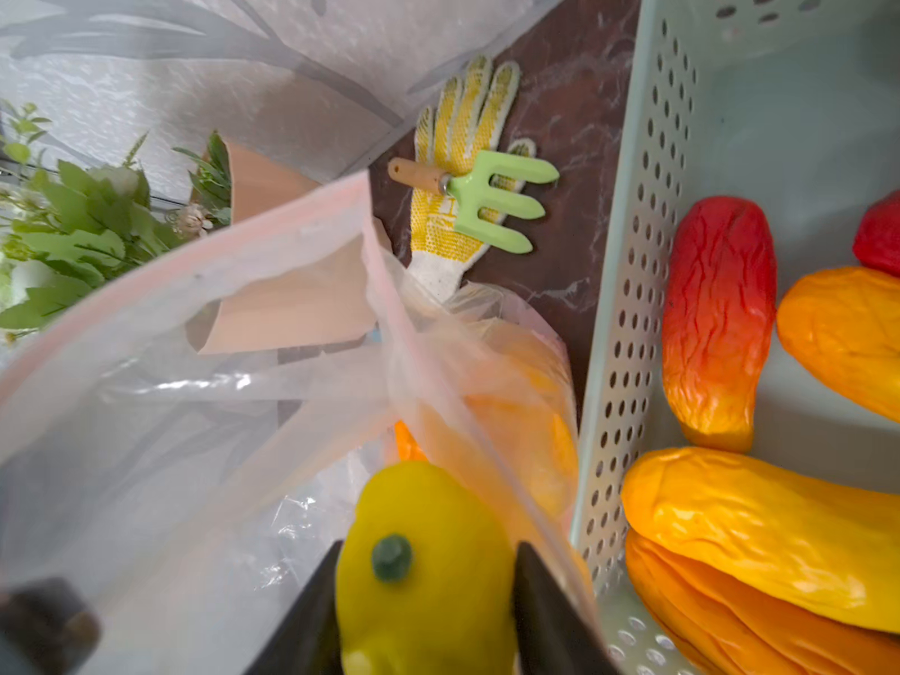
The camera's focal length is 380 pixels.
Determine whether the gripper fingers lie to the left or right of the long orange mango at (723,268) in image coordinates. left
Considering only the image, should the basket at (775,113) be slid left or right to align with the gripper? left
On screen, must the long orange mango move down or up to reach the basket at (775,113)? up
